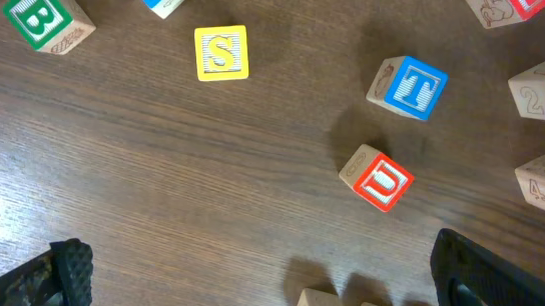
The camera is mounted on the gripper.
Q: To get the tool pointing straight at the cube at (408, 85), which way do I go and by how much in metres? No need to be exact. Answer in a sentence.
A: In the plane perpendicular to the gripper's axis, the tool must move to align with the cube at (408, 85) by 0.09 m to the right and 0.02 m up.
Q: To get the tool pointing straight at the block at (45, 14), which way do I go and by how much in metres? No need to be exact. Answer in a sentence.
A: In the plane perpendicular to the gripper's axis, the tool must move to align with the block at (45, 14) by 0.12 m to the left and 0.06 m up.
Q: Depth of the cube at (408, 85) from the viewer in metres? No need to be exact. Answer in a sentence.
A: The camera is separated from the cube at (408, 85) by 0.20 m.
